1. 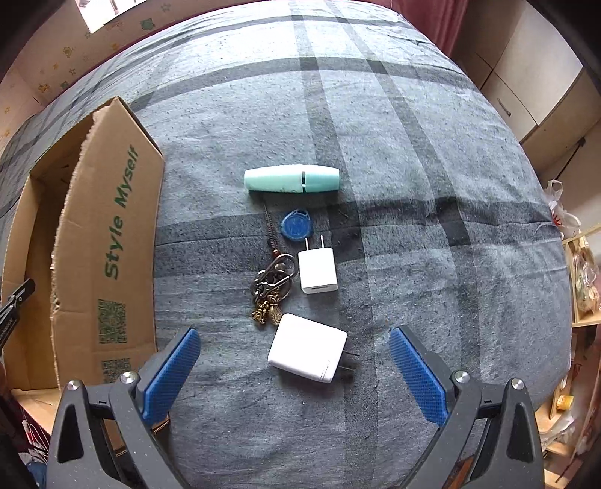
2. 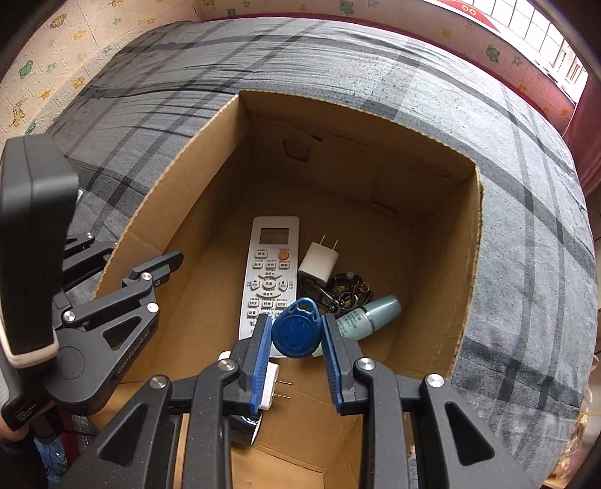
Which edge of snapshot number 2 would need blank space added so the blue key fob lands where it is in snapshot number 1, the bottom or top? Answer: bottom
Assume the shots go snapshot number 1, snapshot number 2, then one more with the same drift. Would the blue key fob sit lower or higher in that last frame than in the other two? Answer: lower
